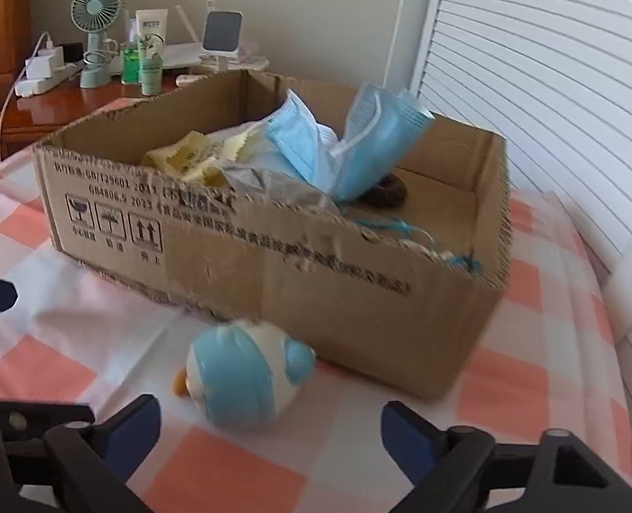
In this image, the depth of pixel x=112, y=439 is roughly 95 millimeters.
Measured point to point, pixel x=321, y=412 and pixel x=537, y=271 are 223 millimeters apart.
The real-world distance between pixel x=112, y=439 and pixel x=452, y=318 is approximately 130 millimeters.
Between pixel x=321, y=412 and pixel x=121, y=288, the one more in the foreground is pixel x=321, y=412.
Seen from the camera, of pixel x=250, y=279 and pixel x=452, y=318 the further one is pixel x=250, y=279.
